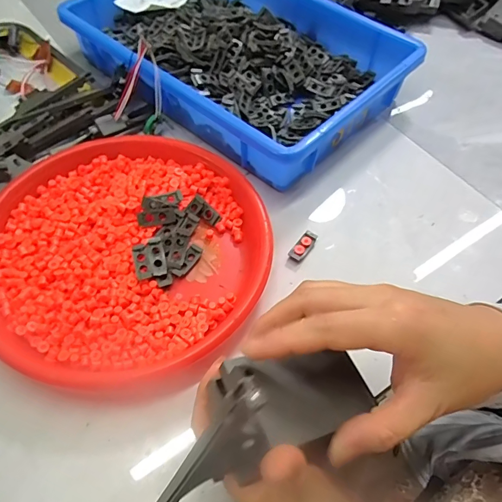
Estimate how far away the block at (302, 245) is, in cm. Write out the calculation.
Opposite edges: (314, 233), (292, 261)
True size: about 3.3 cm
Size in the image = sqrt((314 - 292)^2 + (261 - 233)^2) = 36 px
Focal length: about 390 px
Depth = focal length * true size / size in the image = 390 * 3.3 / 36 = 35.8 cm
